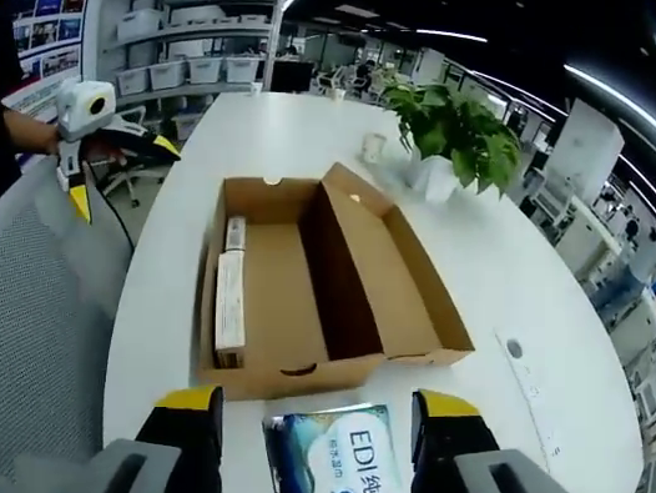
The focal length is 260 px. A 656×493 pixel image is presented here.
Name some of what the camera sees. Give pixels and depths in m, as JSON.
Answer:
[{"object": "open box", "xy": [281, 285], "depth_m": 0.347}, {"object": "white table", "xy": [173, 272], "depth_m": 0.324}]

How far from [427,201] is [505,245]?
0.251 m

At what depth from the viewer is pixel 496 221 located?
2.277 ft

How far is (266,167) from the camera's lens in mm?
595

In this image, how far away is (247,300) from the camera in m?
0.317

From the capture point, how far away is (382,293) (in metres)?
0.279

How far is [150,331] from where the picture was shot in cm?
25.2

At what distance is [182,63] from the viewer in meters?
1.535

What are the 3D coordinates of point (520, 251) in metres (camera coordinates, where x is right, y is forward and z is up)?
(0.543, 0.600, -0.001)

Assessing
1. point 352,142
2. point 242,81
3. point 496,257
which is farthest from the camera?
point 242,81

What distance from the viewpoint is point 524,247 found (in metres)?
0.627

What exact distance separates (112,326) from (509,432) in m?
0.567

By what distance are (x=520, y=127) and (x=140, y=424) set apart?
259.33 inches

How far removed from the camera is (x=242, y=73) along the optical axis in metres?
1.775

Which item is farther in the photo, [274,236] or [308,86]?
[308,86]

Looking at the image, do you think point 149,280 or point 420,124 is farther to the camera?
point 420,124

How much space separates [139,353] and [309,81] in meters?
2.878

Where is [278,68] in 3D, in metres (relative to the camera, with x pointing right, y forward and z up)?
(-0.475, 2.208, 1.834)
